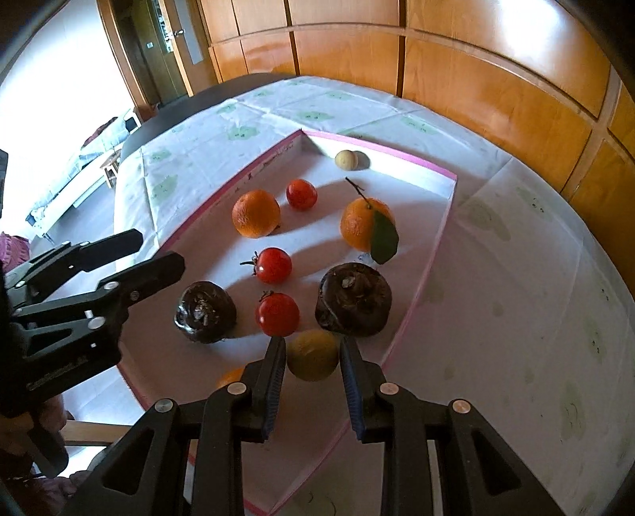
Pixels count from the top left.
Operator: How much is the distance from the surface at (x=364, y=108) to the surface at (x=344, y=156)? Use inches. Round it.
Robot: 8 inches.
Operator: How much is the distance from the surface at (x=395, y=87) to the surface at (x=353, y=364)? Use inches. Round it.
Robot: 21 inches.
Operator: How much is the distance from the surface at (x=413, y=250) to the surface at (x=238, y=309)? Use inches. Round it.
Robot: 6 inches.
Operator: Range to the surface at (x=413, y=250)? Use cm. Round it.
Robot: 19 centimetres.
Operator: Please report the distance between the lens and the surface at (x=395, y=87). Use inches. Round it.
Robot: 15 inches.
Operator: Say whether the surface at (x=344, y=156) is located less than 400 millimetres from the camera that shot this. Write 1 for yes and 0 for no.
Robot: 1
